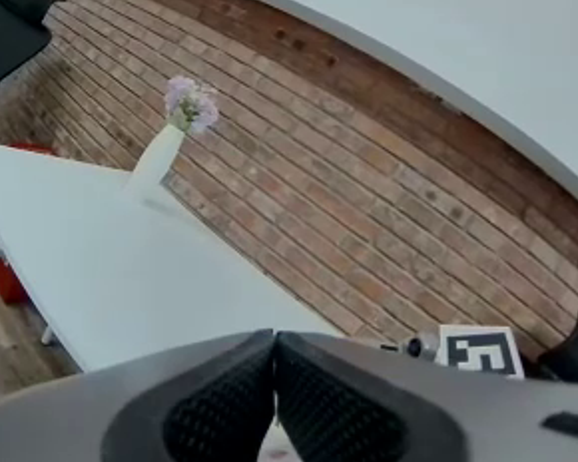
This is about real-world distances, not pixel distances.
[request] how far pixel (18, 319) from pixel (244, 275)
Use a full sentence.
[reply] Between pixel (18, 319) and pixel (244, 275), the distance is 94.3 cm.
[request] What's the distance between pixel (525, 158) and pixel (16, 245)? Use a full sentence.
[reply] The distance of pixel (525, 158) from pixel (16, 245) is about 112.4 cm.
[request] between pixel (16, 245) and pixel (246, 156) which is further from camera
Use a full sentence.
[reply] Measured from the camera, the farther of pixel (16, 245) and pixel (246, 156) is pixel (246, 156).
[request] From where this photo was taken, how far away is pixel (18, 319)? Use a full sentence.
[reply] The distance from the camera to pixel (18, 319) is 90.3 cm.
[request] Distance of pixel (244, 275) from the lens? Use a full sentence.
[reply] The photo places pixel (244, 275) at a depth of 77.2 cm.
